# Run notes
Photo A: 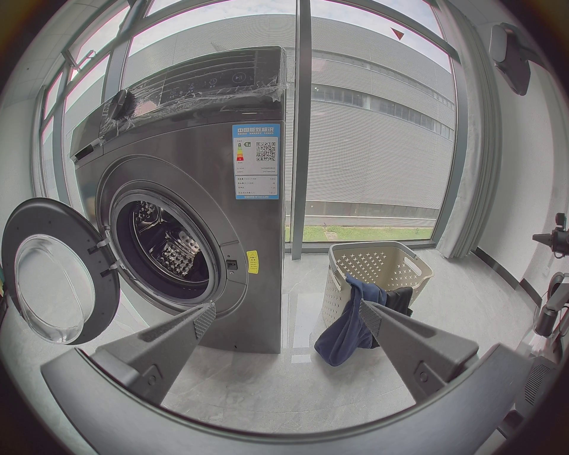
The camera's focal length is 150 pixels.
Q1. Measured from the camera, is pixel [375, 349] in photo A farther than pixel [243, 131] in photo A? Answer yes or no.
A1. Yes.

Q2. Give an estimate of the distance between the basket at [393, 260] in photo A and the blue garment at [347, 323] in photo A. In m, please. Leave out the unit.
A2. 0.439

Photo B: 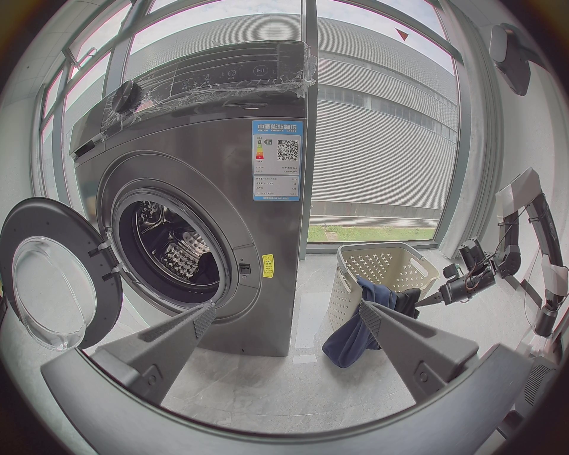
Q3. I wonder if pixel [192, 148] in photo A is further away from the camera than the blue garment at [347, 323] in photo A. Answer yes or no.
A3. No.

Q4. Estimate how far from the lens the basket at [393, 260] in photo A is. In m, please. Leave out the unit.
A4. 0.620

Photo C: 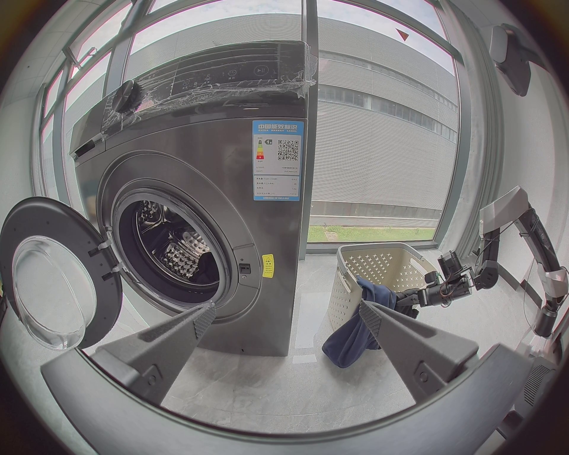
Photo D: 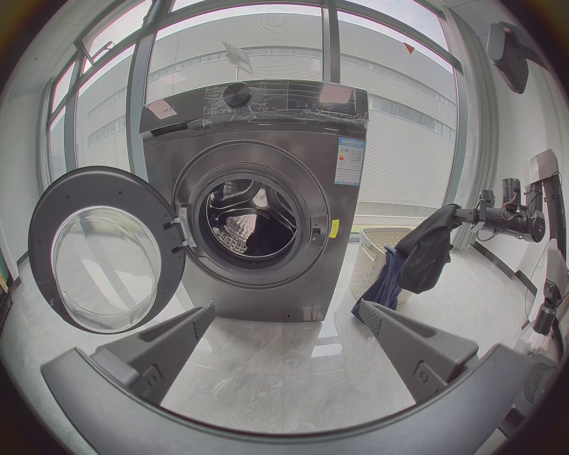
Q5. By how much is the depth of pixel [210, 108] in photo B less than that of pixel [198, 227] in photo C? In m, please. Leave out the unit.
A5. 0.082

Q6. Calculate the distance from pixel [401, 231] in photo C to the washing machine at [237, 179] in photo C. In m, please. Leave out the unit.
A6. 1.494

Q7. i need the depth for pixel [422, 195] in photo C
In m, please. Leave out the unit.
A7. 1.035

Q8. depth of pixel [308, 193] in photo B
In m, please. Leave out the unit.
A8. 0.860

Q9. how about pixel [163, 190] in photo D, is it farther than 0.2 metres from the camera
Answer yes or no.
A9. Yes.

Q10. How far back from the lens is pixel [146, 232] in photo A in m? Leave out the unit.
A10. 0.475

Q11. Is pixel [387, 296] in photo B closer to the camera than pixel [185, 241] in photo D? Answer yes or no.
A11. Yes.

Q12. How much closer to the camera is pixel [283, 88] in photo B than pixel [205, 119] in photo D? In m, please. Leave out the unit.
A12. 0.130

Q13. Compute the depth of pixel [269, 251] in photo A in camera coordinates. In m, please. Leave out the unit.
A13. 0.272

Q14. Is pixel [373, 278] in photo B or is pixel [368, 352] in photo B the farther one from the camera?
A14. pixel [373, 278] in photo B

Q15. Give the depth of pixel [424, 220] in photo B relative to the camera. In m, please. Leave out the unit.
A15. 1.147

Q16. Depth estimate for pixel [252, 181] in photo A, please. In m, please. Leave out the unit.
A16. 0.218

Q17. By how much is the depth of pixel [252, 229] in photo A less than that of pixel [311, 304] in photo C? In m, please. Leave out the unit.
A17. 0.466

